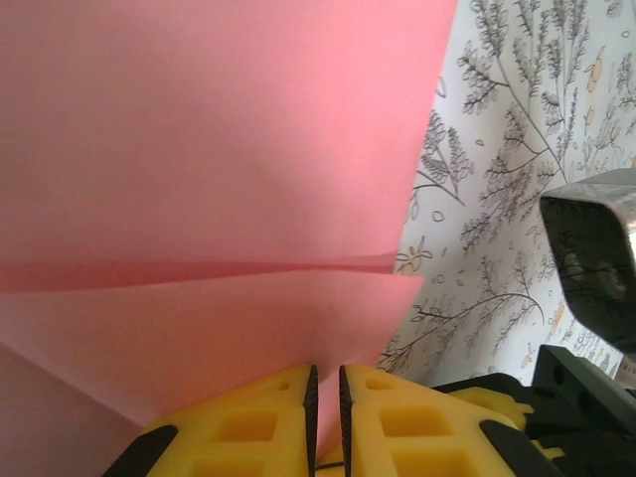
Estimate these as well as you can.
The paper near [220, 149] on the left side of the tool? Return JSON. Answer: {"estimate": true}
